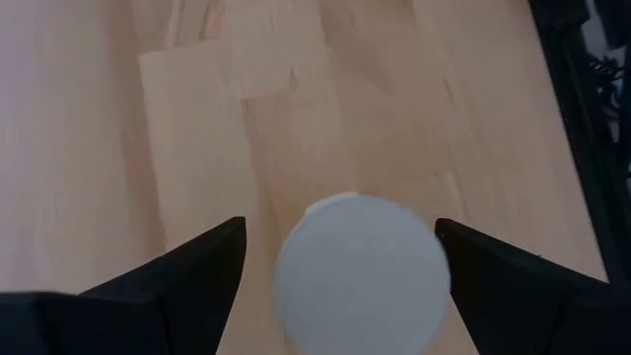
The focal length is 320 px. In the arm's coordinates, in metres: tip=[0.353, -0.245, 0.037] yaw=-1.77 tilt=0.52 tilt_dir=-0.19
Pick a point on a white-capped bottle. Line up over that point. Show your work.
White-capped bottle: pixel (362, 271)
Going straight down, the gripper lands at: (347, 236)
Offset right in the picture ≈ 0.002 m
Offset up in the picture ≈ -0.010 m
Picture right, in the arm's axes = (cos(yaw), sin(yaw)) = (cos(-1.77), sin(-1.77)) = (-0.198, -0.980)
Picture up, in the arm's axes = (-sin(yaw), cos(yaw)) = (0.980, -0.198)
Move = offset right × picture right + offset up × picture up = 0.002 × (-0.198, -0.980) + (-0.010) × (0.980, -0.198) = (-0.010, 0.000) m
Goal = tip + move = (0.353, -0.245) + (-0.010, 0.000) = (0.343, -0.245) m
Length of the move = √((-0.010)² + 0.000²) = 0.010 m
Already lined up (within 0.02 m)? 0.010 < 0.02, so yes
